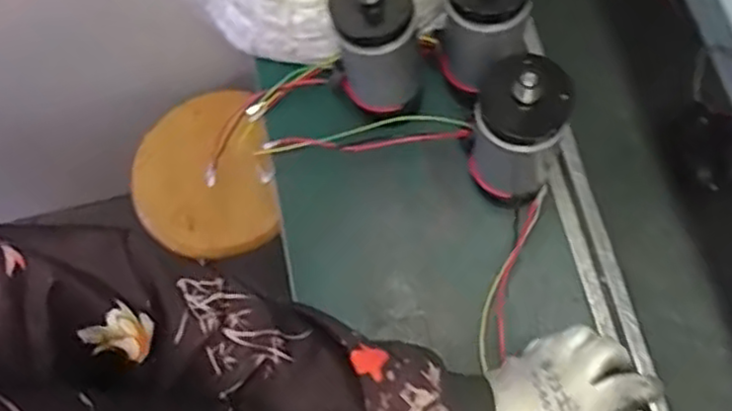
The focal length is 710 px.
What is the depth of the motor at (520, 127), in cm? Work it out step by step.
Endpoints: (542, 55), (490, 196)
Physical size ≈ 14.4 cm
Size in pixels = √((542 − 490)² + (196 − 55)²) = 150 px
Distance from the camera = focal length × physical size / size in pixels = 710 × 14.4 / 150 = 68.2 cm
